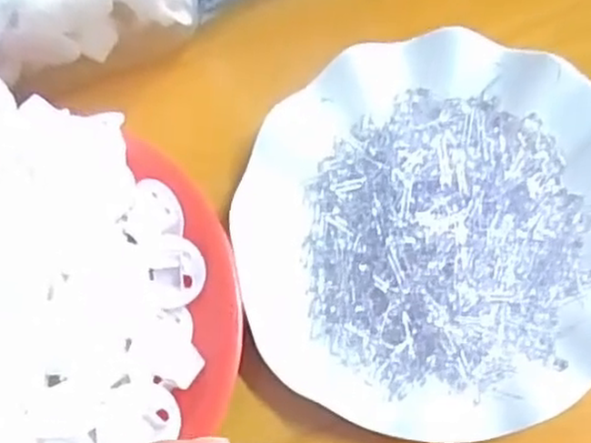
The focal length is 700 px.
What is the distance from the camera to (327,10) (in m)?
0.38

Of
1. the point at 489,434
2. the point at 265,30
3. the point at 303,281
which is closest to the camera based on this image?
the point at 489,434

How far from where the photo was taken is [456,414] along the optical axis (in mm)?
290

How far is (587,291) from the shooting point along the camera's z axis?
30.3cm

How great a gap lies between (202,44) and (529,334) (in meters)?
0.22

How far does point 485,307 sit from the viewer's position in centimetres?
30.0

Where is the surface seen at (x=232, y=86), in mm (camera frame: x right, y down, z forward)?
(-31, -67, 385)

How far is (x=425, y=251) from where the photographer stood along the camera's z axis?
0.31 metres

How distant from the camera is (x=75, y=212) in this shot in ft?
1.06

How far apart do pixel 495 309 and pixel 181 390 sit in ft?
0.47

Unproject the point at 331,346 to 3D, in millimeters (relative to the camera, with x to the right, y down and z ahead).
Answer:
(16, 56, 307)

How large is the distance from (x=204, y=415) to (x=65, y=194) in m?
0.11

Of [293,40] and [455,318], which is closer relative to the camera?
[455,318]

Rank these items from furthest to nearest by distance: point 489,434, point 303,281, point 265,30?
point 265,30 → point 303,281 → point 489,434

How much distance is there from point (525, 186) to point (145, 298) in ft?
0.59

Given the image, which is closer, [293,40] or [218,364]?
[218,364]

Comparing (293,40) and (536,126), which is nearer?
(536,126)

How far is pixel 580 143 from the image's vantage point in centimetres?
32.2

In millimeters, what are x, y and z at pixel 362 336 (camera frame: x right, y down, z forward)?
(30, 51, 306)

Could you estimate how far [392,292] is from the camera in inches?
12.04

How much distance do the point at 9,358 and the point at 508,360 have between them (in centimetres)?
21.0

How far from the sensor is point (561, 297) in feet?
1.00

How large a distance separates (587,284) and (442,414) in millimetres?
89
